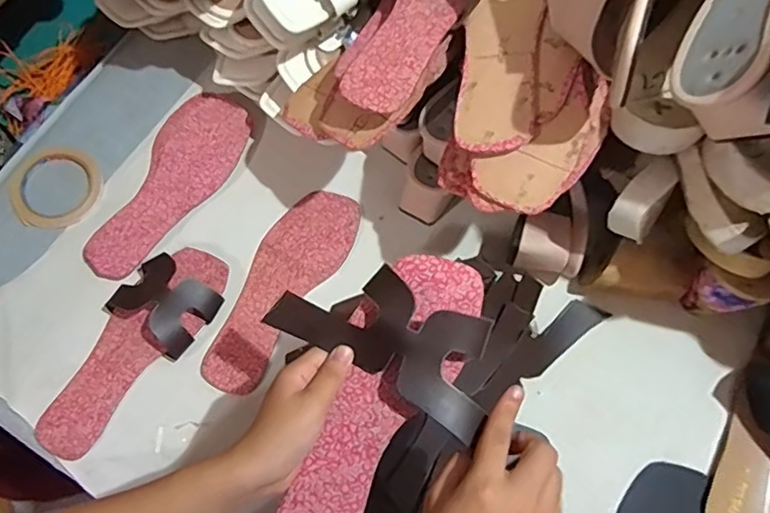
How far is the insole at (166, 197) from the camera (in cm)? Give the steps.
Edges: (231, 97), (110, 279)
True size ≈ 24.1 cm
Apparent size = √((231 − 110)² + (279 − 97)²) = 219 px
Focal length ≈ 570 px
Depth = focal length × true size / apparent size = 570 × 24.1 / 219 = 62.7 cm
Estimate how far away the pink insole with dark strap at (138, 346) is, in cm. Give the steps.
Edges: (208, 252), (46, 448)
True size ≈ 25.0 cm
Apparent size = √((208 − 46)² + (448 − 252)²) = 254 px
Depth = focal length × true size / apparent size = 570 × 25.0 / 254 = 56.1 cm
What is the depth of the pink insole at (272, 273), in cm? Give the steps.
Edges: (341, 195), (210, 385)
True size ≈ 24.0 cm
Apparent size = √((341 − 210)² + (385 − 195)²) = 231 px
Depth = focal length × true size / apparent size = 570 × 24.0 / 231 = 59.2 cm
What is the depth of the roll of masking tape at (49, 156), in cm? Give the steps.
Edges: (6, 187), (102, 187)
True size ≈ 10.7 cm
Apparent size = 102 − 6 = 96 px
Depth = focal length × true size / apparent size = 570 × 10.7 / 96 = 63.5 cm
